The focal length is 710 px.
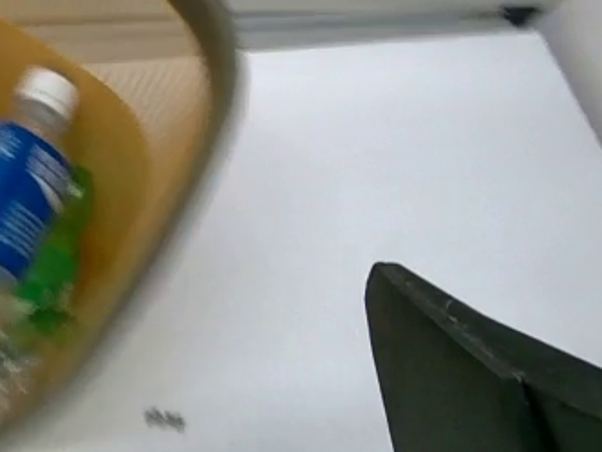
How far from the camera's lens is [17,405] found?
0.214m

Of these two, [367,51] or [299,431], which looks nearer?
[299,431]

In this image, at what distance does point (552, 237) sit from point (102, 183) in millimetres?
493

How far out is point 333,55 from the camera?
28.49 inches

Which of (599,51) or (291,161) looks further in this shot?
(599,51)

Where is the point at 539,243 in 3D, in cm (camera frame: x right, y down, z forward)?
(23.0, 1.6, 73.2)

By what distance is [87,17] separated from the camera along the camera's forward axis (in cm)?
33.7

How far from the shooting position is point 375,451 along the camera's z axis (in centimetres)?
57.7

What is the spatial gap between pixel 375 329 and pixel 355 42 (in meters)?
0.636

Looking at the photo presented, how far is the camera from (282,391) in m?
0.564

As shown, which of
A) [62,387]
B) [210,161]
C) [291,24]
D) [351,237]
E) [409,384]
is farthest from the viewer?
[291,24]

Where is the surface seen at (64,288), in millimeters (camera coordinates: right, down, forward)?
(-140, 37, 409)

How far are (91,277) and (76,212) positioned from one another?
0.151ft

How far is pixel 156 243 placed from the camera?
0.249 metres

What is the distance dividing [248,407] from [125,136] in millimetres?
259

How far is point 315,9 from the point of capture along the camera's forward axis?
0.738m

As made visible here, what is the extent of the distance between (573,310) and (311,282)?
10.66 inches

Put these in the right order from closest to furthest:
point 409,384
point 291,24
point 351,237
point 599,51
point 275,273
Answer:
point 409,384
point 275,273
point 351,237
point 291,24
point 599,51

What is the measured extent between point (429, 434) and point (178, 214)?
0.161 m

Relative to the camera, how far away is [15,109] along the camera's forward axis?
15.17 inches

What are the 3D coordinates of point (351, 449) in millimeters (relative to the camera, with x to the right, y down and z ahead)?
(38, 173, 569)

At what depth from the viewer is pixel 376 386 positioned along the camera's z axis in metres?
0.599

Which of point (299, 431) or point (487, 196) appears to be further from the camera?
point (487, 196)
